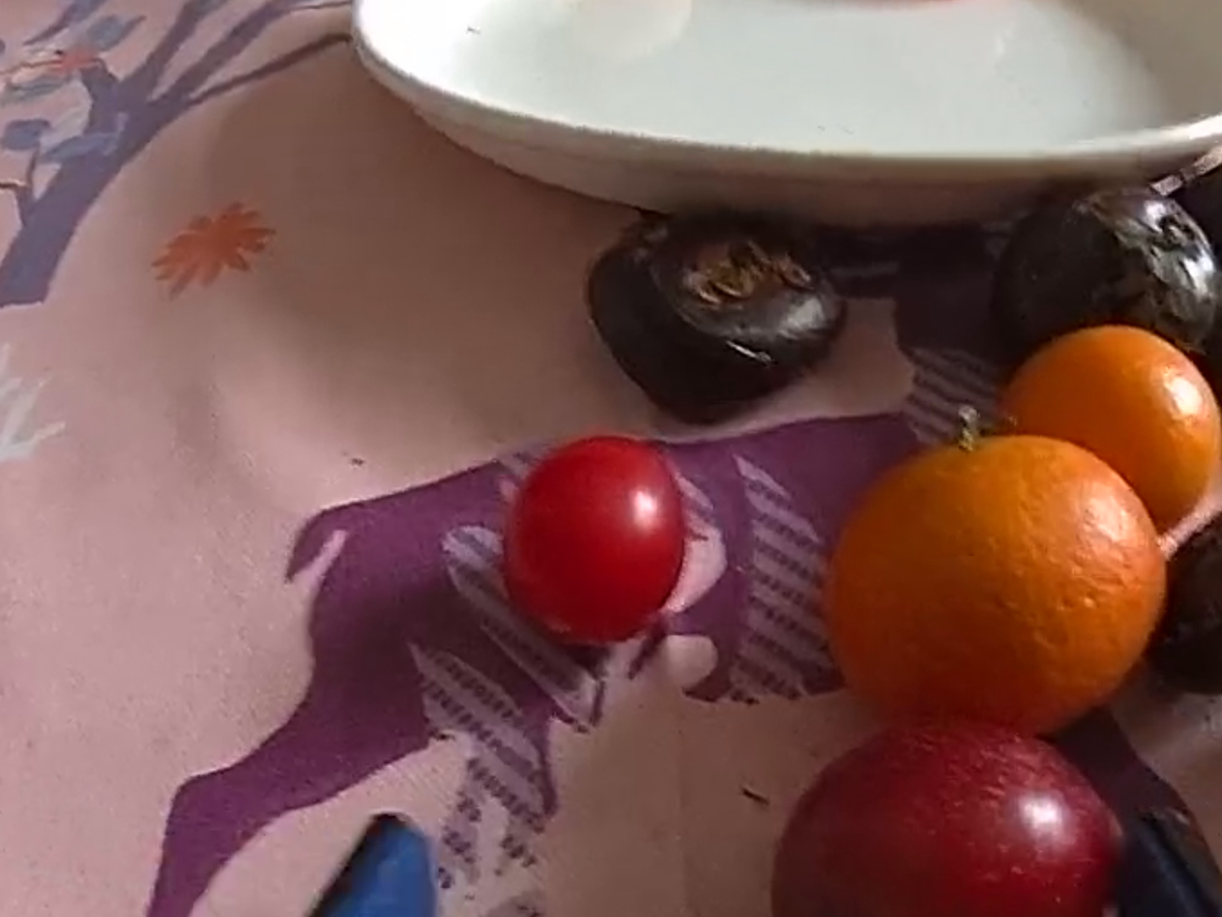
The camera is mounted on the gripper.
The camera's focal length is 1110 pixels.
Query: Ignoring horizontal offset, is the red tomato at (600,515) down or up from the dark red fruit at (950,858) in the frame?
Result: up
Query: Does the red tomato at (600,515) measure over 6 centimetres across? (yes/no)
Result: no
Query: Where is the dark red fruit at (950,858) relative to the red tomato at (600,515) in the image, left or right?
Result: right
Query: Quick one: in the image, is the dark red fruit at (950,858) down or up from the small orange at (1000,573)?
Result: down
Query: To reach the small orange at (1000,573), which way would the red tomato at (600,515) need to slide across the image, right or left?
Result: right
